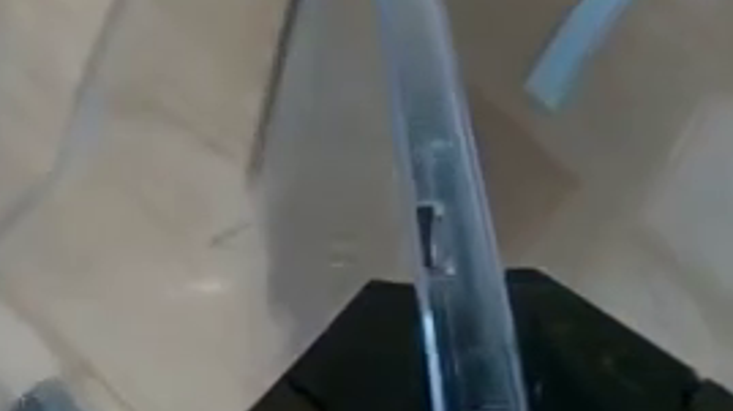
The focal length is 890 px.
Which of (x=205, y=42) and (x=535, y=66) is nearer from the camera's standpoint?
(x=535, y=66)

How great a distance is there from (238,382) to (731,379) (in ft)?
0.501

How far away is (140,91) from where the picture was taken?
27.8 cm

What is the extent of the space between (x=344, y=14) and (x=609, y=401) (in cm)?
18.3

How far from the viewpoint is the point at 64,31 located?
28.3cm

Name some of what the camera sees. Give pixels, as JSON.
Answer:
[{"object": "clear case", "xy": [412, 175]}]

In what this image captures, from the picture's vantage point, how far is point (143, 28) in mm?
270

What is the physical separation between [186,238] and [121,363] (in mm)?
61

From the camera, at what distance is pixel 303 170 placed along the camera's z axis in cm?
26.1

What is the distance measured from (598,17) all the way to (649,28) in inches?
0.49

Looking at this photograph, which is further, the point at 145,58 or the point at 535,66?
the point at 145,58

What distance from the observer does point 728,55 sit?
0.203 m

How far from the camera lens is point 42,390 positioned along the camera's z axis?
13.36 inches

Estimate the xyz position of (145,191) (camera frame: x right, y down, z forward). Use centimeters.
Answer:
(-7.1, -0.5, 29.0)

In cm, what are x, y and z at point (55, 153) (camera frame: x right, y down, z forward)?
(-10.5, -1.8, 30.1)

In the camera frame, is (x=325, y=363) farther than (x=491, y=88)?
No

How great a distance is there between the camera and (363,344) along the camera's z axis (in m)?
0.084

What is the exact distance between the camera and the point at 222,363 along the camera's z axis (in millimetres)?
298
